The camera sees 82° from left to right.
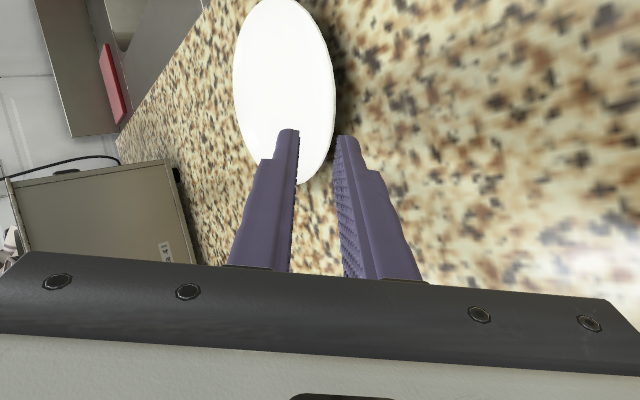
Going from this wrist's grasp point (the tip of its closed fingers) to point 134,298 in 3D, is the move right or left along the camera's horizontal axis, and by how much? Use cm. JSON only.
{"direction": "left", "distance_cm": 3.2}

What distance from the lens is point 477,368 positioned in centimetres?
6.4

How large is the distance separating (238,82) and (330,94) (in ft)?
0.399

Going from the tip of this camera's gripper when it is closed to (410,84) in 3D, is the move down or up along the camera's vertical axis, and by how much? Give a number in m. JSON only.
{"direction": "up", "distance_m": 0.037}

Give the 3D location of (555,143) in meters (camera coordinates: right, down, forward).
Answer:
(0.100, -0.024, 0.156)

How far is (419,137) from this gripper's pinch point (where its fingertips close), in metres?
0.059

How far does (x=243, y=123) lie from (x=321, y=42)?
0.126 m

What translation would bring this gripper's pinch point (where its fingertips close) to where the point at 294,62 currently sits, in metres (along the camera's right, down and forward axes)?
(-0.016, -0.072, 0.059)

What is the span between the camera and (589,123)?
14.5 centimetres

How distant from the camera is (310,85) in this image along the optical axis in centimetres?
25.8

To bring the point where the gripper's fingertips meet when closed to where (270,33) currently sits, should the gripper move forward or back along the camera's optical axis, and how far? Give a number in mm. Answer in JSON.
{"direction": "forward", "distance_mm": 68}

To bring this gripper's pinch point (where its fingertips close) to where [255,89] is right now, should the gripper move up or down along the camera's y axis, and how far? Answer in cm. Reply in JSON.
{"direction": "up", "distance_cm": 6.7}

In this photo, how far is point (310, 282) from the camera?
0.078 metres

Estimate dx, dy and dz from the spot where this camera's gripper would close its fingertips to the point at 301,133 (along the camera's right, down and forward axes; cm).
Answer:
(-1.2, -2.4, 7.2)

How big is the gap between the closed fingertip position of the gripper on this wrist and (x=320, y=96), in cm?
5.9

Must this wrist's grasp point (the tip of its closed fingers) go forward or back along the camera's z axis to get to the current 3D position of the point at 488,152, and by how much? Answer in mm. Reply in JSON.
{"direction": "back", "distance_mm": 27}

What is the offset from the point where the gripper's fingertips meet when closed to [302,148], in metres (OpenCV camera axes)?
(-0.011, -0.012, 0.071)

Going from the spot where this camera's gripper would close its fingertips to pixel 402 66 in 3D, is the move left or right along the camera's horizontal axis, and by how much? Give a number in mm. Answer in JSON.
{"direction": "right", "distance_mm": 48}

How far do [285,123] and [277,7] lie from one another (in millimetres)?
81

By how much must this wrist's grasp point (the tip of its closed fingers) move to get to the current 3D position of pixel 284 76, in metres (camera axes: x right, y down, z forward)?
(-0.025, -0.067, 0.072)
